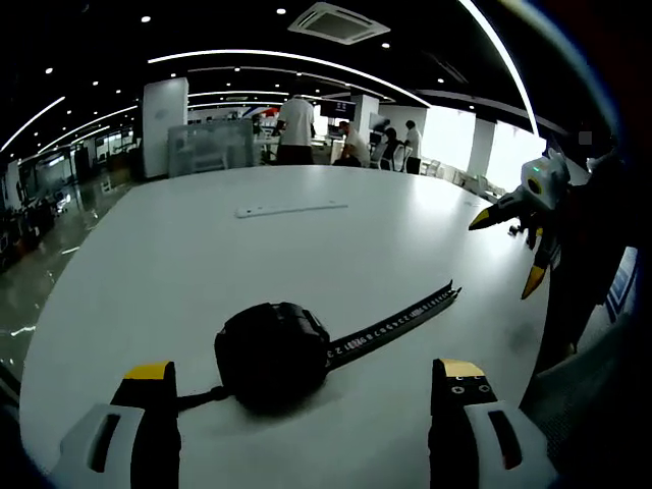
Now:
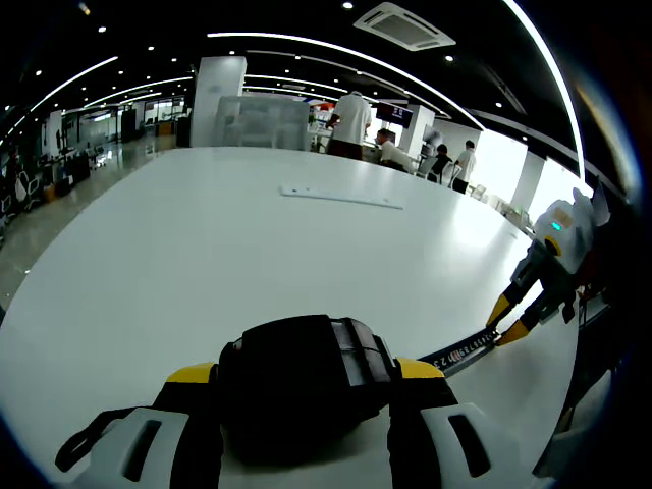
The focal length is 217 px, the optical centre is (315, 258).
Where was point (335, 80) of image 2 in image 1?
[277, 85]
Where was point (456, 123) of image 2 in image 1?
[402, 105]
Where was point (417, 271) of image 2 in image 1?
[369, 260]
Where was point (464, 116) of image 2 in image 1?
[408, 97]
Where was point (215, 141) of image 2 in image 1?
[169, 168]
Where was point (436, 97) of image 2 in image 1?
[378, 84]
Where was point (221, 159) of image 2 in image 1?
[180, 190]
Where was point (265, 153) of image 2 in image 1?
[218, 176]
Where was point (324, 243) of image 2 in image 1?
[284, 254]
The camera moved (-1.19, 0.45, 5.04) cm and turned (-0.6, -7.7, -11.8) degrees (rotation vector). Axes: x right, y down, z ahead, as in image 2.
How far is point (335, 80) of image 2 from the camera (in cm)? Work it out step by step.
In image 1: (277, 85)
Lens distortion: too large to triangulate
Depth by eye ≈ 473.0 cm
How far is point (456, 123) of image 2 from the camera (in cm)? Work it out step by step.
In image 1: (402, 105)
Lens distortion: too large to triangulate
Depth by eye ≈ 434.0 cm
